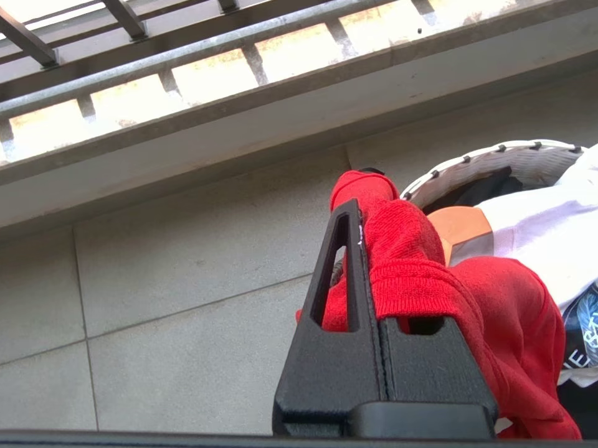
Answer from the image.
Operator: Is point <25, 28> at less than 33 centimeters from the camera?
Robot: no
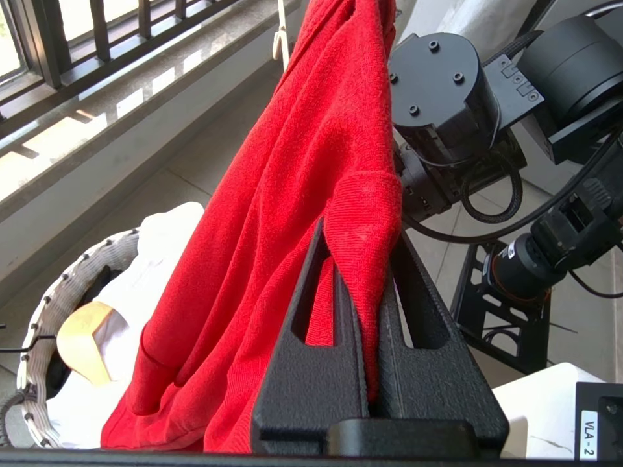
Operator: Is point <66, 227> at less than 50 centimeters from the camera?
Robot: no
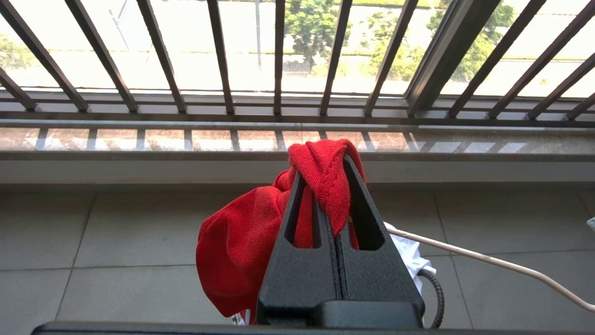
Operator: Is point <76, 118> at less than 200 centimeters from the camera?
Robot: yes
